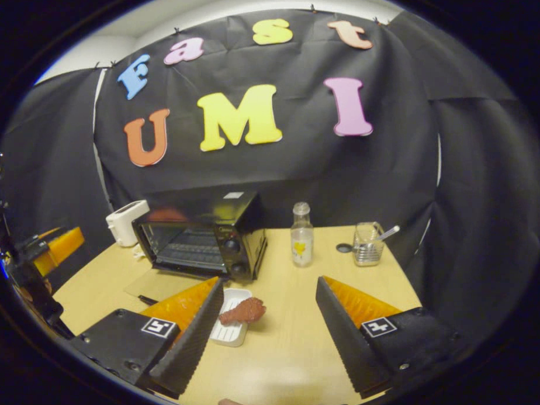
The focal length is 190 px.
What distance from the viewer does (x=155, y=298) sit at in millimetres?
379

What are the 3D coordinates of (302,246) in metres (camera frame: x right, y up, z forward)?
(0.085, -0.132, 0.475)

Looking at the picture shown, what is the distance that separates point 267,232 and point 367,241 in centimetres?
41.4

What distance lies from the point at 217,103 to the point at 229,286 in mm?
795

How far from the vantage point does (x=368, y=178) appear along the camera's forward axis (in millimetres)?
704

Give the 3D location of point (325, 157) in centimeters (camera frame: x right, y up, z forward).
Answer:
(22.0, 20.4, 70.6)

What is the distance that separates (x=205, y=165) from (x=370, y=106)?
2.547ft

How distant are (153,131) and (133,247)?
2.110ft

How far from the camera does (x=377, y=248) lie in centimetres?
43.9

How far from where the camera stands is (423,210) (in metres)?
0.69

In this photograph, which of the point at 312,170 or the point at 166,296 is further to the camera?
the point at 312,170

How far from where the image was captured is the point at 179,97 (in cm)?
69.5

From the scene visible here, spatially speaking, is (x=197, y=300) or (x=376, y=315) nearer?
(x=376, y=315)

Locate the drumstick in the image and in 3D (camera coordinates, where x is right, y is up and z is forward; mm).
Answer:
(241,312), at (-48, -210, 265)

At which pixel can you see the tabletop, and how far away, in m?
(290,338), 0.267 m

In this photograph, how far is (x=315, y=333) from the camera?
27.0cm

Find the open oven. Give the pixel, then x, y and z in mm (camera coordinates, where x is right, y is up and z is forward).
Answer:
(199, 241), at (-247, -155, 614)

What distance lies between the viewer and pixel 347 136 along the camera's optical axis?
2.185 feet

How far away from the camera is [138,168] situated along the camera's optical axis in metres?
0.82

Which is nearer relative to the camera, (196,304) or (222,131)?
(196,304)
